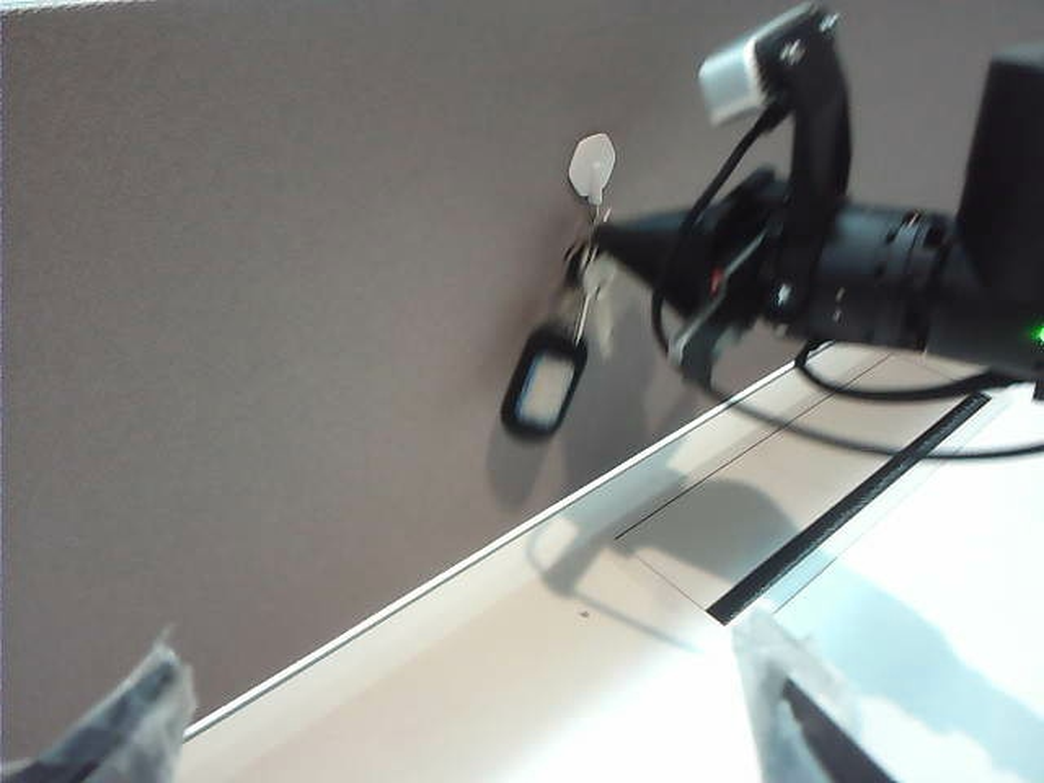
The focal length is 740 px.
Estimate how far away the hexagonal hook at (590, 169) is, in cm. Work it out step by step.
Real size ≈ 3.2 cm
Edge pixels: (582, 198), (600, 134)
Size in pixels = √((600 − 582)² + (198 − 134)²) = 66 px
Depth = focal length × real size ÷ size in pixels = 740 × 3.2 ÷ 66 = 35.9 cm
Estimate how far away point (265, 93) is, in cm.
26.0
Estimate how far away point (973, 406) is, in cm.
62.6
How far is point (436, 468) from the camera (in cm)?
40.7
